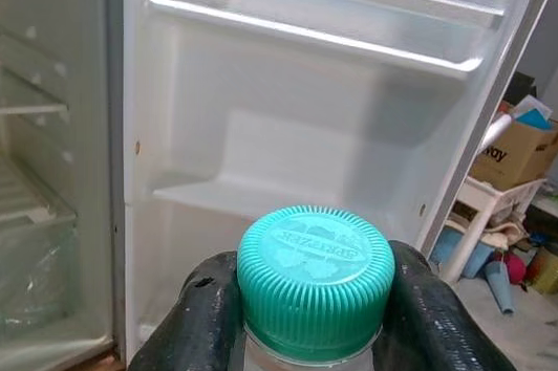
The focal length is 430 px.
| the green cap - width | 29 mm |
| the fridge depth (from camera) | 474 mm |
